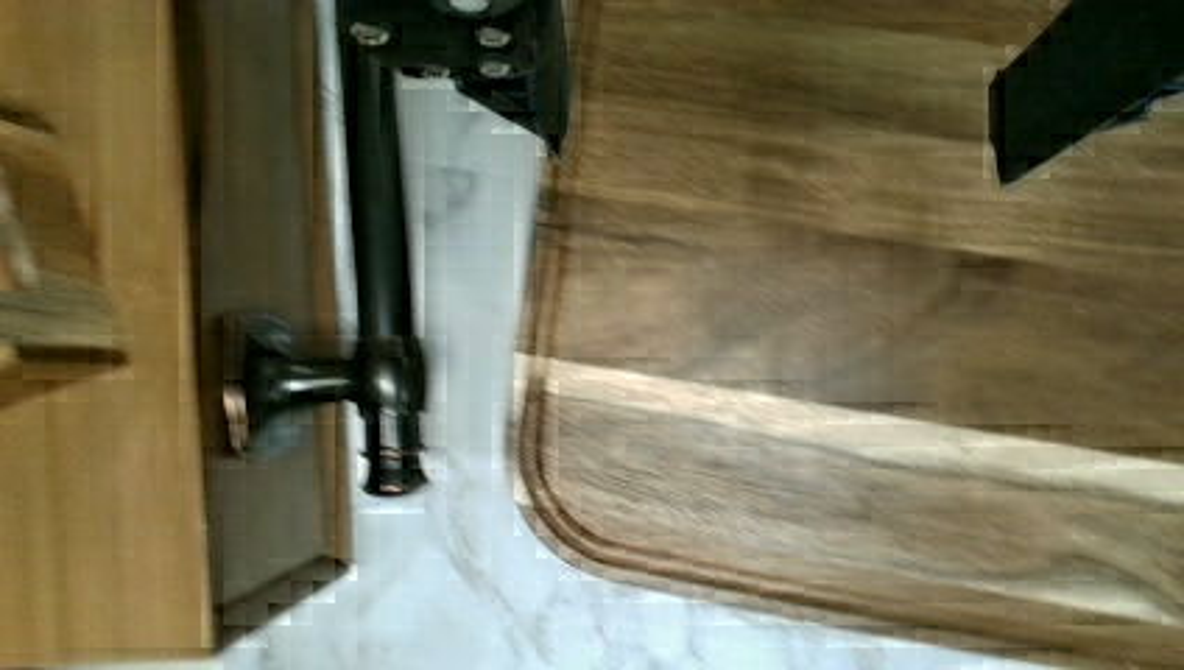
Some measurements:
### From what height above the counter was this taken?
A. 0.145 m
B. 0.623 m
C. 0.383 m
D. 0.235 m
C

